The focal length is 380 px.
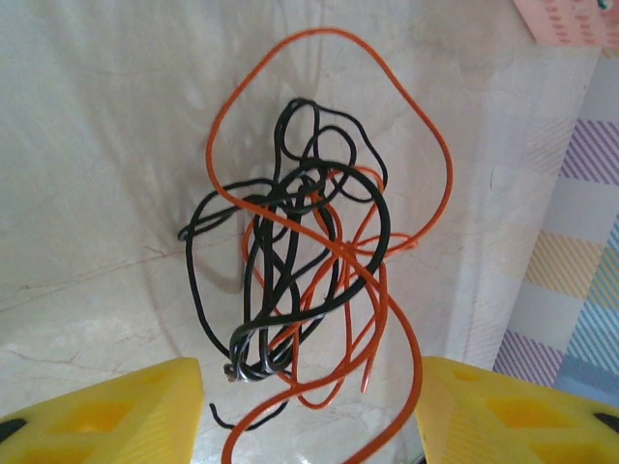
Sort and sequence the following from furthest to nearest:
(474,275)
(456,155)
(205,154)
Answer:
(474,275)
(456,155)
(205,154)

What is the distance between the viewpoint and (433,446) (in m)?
0.079

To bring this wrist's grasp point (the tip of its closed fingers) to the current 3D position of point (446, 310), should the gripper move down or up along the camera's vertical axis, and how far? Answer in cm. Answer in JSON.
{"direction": "down", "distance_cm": 3.4}

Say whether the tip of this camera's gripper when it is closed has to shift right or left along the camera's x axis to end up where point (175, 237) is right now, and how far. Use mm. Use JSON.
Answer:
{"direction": "left", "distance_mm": 42}

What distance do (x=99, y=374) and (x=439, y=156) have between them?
0.214 m

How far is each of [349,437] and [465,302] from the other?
18.3 centimetres

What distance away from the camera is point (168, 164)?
11.2 centimetres

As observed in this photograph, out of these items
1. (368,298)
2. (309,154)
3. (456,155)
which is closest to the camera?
(309,154)

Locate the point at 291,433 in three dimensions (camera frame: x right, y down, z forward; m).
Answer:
(-0.007, 0.110, 0.207)

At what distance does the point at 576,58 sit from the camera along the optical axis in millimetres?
414

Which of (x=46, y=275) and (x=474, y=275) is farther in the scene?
(x=474, y=275)

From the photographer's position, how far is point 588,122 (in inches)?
22.12

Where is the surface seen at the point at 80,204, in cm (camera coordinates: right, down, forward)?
(-5.8, -0.8, 9.8)

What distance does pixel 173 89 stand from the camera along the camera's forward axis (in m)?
0.107

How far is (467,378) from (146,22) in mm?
113

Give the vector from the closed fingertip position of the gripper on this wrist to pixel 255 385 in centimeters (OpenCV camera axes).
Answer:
(-2.3, 3.4, 7.9)

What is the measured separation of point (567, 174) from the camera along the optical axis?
0.580 m

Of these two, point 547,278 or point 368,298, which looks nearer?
point 368,298

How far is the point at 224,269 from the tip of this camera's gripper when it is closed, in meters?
0.059

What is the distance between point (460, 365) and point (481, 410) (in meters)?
0.018

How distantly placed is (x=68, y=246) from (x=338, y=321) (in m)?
0.142

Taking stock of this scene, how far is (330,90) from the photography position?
15.2cm

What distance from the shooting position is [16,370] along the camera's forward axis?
0.098 meters

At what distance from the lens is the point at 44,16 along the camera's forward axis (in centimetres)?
8.2

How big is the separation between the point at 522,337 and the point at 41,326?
0.692 metres

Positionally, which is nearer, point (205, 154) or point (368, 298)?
point (205, 154)

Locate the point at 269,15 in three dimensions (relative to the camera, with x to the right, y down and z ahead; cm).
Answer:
(-1.1, -7.0, 12.2)
